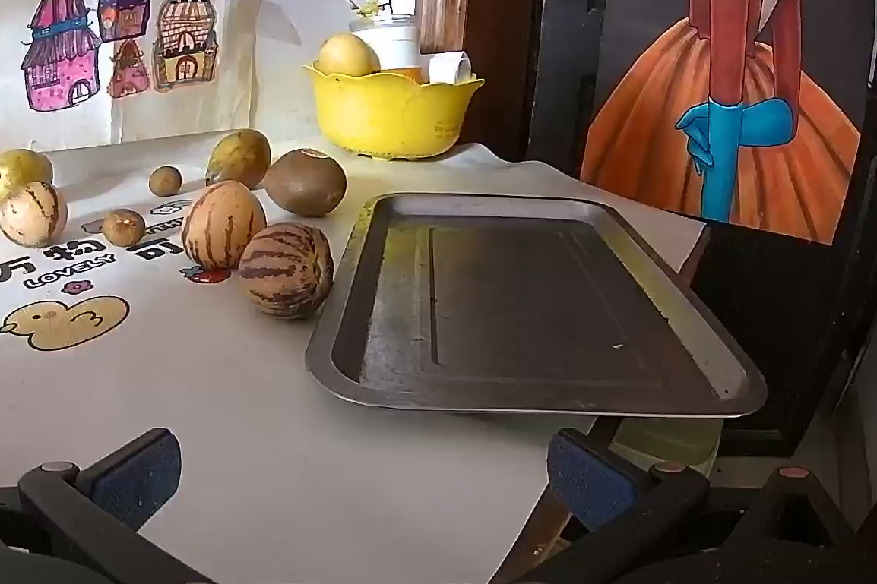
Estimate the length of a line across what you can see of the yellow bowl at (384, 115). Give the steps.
True size: about 16.4 cm
Edge pixels: (317, 110), (463, 119)
Apparent size = sqrt((463 - 317)^2 + (119 - 110)^2) = 146 px
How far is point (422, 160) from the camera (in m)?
0.642
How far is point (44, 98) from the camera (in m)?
0.432
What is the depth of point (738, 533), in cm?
6.0
